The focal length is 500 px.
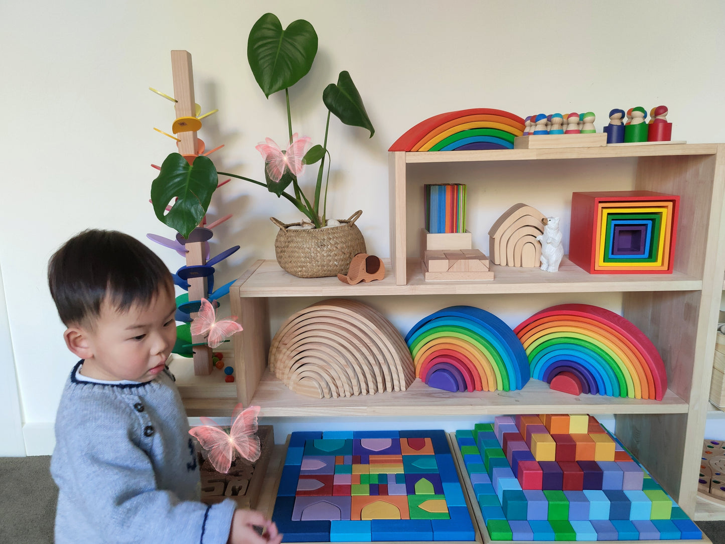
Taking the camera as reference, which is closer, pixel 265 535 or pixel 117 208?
pixel 265 535

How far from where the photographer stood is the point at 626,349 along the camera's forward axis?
1256mm

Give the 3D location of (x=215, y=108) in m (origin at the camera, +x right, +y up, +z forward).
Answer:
(-0.41, 0.45, 1.39)

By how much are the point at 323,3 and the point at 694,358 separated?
4.18ft

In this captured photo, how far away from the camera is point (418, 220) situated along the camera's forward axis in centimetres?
146

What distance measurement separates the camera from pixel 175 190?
3.39 feet

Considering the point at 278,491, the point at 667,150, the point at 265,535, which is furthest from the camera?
the point at 278,491

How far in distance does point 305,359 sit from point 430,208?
500 mm

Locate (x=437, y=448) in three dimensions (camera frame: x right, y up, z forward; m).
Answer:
(0.22, -0.51, 1.47)

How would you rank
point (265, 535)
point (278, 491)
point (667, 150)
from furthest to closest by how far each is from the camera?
point (278, 491) > point (667, 150) > point (265, 535)

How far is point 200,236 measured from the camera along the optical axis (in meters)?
1.25

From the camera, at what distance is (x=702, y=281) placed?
1.14m

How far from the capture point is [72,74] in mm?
1375

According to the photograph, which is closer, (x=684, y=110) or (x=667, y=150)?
(x=667, y=150)

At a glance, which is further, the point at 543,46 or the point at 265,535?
the point at 543,46

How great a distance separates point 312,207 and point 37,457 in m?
1.20

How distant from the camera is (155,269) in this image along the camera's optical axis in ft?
2.82

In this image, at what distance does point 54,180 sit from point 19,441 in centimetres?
84

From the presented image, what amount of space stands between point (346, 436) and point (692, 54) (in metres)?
1.44

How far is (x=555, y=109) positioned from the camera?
4.51 feet

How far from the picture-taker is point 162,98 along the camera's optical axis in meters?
1.39

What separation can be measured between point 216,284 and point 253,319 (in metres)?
0.27

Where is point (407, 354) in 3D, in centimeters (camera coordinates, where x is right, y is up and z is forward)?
(12, -22, 136)
